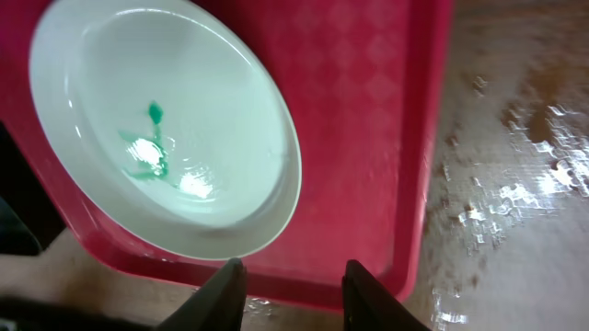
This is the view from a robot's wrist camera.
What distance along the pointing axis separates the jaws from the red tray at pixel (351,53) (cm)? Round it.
9cm.
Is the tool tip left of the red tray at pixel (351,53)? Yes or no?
Yes.
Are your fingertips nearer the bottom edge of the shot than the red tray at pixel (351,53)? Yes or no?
Yes.
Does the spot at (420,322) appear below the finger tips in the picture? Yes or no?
Yes.
